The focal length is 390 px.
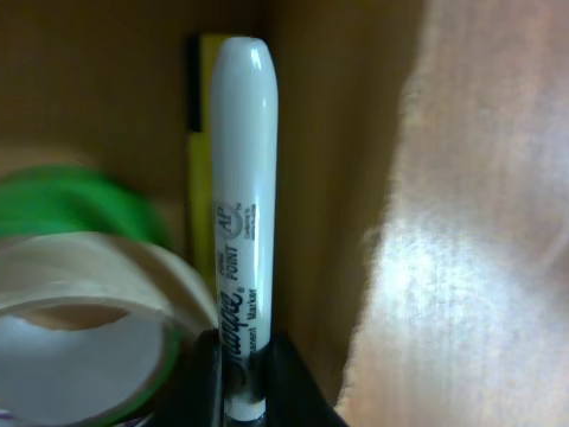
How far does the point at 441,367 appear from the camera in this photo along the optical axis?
0.873 feet

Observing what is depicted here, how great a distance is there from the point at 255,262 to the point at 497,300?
23.0 cm

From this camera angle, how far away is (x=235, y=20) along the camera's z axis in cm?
13.9

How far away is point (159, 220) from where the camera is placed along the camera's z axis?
6.43 inches

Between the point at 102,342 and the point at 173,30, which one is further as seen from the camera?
the point at 102,342

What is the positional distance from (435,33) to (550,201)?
0.125 m

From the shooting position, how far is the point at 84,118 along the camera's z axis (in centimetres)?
13.8

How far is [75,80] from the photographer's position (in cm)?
13.2

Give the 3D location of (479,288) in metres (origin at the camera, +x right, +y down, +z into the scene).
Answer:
(0.117, 0.045, 0.242)

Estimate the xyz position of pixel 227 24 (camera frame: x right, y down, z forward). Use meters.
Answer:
(-0.021, -0.069, 0.139)

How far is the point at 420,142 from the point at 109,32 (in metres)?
0.139

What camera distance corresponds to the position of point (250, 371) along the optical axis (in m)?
0.084

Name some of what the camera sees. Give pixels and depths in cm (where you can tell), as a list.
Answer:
- green tape roll [49,196]
- white marker [244,191]: 6.7 cm
- yellow pen [200,178]: 15.9 cm
- tan tape roll [37,320]: 15.9 cm

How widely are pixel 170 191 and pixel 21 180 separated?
55 mm

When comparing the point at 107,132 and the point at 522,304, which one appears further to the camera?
the point at 522,304

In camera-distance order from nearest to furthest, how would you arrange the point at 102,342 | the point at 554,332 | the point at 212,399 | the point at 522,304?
the point at 212,399 → the point at 102,342 → the point at 522,304 → the point at 554,332

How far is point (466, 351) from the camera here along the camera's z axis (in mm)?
266

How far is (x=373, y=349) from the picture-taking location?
0.787 feet
